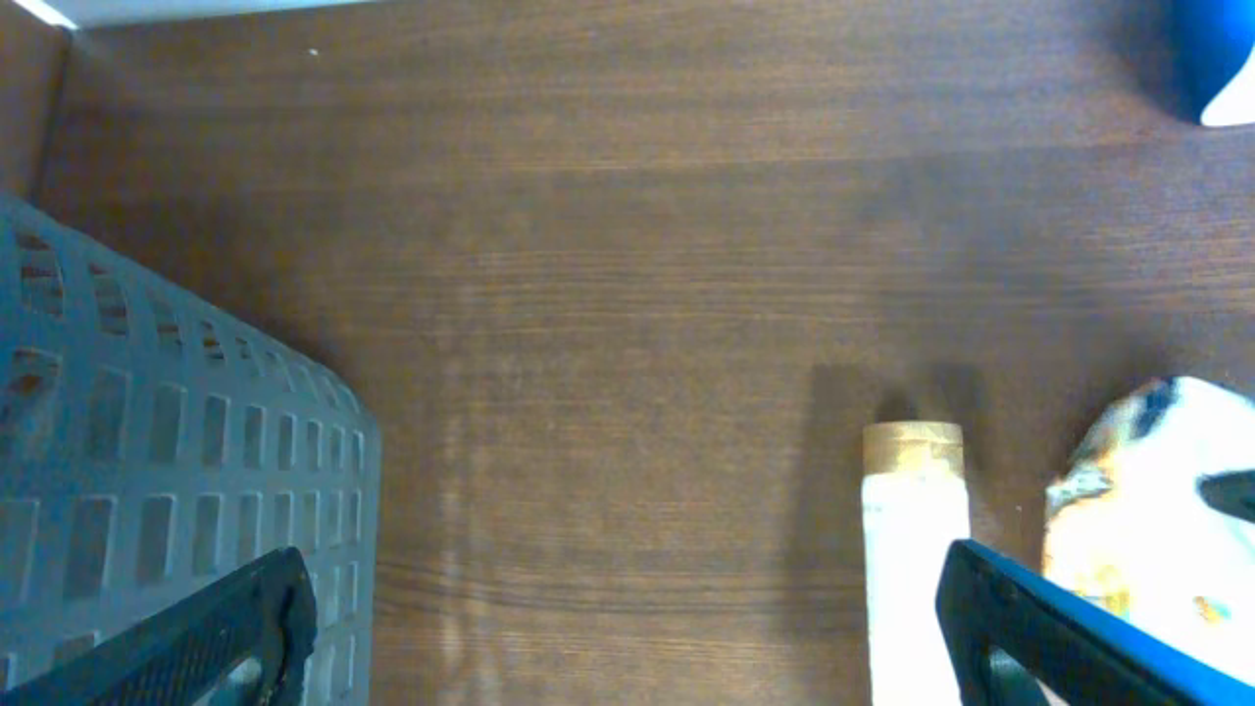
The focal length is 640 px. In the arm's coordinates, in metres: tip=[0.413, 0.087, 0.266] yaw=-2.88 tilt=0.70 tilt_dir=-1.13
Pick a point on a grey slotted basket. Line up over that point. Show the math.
Grey slotted basket: pixel (189, 440)
Spot straight below the gripper: (696, 525)
Offset right in the picture ≈ -0.166 m
Offset up in the picture ≈ 0.030 m
Picture right, in the arm's axes = (cos(yaw), sin(yaw)) = (cos(-2.88), sin(-2.88)) = (-0.966, -0.259)
Picture up, in the arm's axes = (-sin(yaw), cos(yaw)) = (0.259, -0.966)
Move = offset right * picture right + offset up * picture up = -0.166 * (-0.966, -0.259) + 0.030 * (0.259, -0.966) = (0.168, 0.014) m
New position = tip + move = (0.413, 0.087) + (0.168, 0.014) = (0.581, 0.101) m
Distance to move = sqrt(0.168^2 + 0.014^2) = 0.169 m
Lined up already (within 0.02 m)? 0.169 >= 0.02, so no
